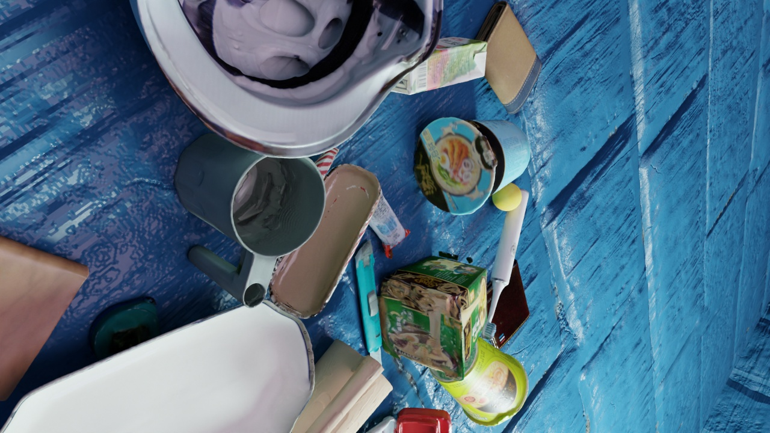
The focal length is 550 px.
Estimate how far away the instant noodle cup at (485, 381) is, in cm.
77.6
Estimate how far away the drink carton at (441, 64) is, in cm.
59.2
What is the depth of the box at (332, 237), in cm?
52.3
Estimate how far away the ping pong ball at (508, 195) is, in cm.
76.8
